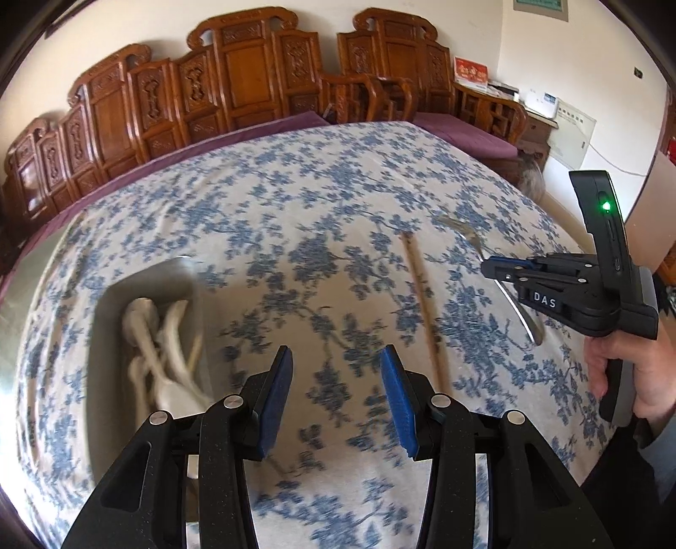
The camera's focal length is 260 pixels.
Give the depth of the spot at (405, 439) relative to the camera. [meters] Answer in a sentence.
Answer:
The estimated depth of the spot at (405, 439) from the camera is 0.067 meters.
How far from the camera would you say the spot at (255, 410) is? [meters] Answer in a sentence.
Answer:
In this image, the depth of the spot at (255, 410) is roughly 0.076 meters.
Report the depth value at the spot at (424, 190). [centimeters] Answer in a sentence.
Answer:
The distance from the camera to the spot at (424, 190) is 36.2 centimeters.
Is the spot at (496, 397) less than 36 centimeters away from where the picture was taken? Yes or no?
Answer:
Yes
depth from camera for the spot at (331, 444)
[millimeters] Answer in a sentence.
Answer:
Measured from the camera, the spot at (331, 444) is 158 millimeters away.
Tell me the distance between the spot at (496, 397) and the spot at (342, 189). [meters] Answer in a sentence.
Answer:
The straight-line distance between the spot at (496, 397) and the spot at (342, 189) is 0.321 meters.
